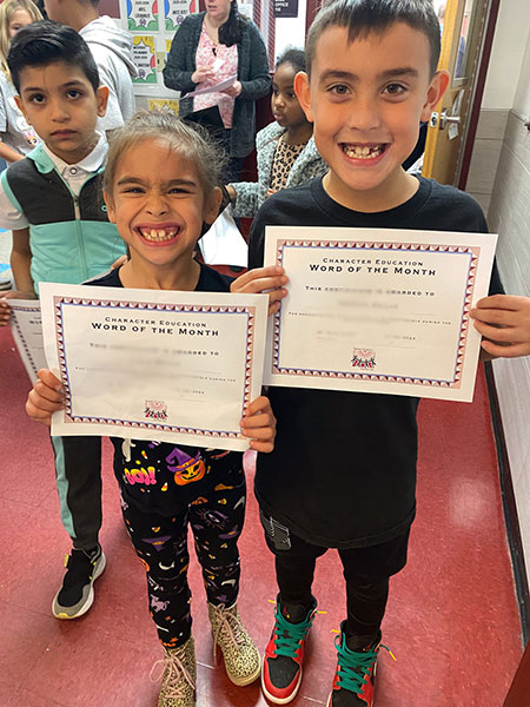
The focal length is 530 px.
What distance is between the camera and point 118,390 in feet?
2.73

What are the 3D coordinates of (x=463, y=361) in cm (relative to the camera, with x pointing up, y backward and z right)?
(-1, -75, 28)

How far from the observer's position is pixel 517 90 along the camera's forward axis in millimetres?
3215

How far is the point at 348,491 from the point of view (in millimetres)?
879

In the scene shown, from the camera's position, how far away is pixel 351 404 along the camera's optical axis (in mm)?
835

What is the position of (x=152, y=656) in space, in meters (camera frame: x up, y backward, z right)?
(-0.71, -1.23, -0.26)

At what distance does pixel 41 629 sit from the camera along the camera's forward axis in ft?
4.25

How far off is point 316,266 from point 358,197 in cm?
13

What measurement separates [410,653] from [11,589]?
40.5 inches

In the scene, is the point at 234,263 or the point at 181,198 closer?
the point at 181,198

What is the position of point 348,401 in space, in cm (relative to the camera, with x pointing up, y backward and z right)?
(-8, -84, 13)

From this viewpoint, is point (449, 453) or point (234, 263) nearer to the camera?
point (449, 453)

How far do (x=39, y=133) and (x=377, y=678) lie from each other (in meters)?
1.41

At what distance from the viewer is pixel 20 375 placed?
235 centimetres

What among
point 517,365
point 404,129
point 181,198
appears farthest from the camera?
point 517,365

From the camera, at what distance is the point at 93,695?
115cm

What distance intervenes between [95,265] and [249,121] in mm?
2475

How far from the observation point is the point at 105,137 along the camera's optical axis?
3.99 ft

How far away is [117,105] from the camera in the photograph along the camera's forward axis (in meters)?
1.60

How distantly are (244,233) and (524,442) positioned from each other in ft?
7.89

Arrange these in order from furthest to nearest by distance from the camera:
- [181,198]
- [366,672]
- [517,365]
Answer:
[517,365] → [366,672] → [181,198]

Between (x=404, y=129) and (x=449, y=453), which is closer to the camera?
(x=404, y=129)

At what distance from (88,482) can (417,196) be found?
0.98 metres
